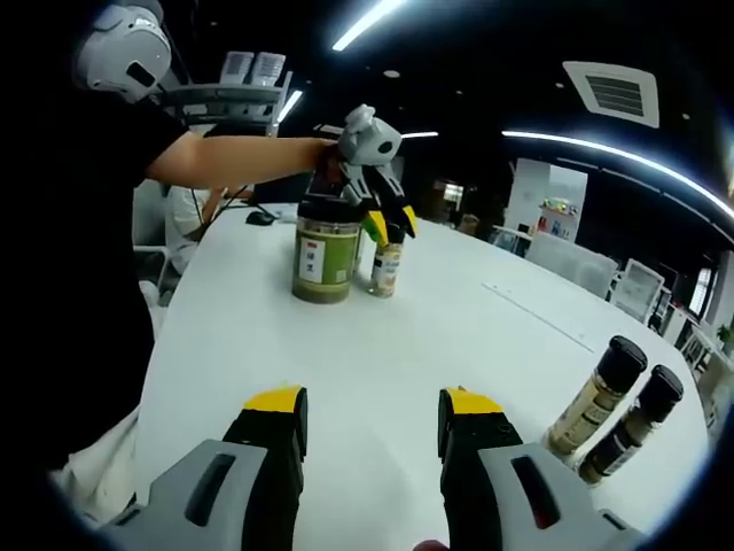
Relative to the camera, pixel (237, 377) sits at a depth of 6.6 in.
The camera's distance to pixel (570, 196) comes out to 109.1 in.
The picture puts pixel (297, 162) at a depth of 14.0 in.
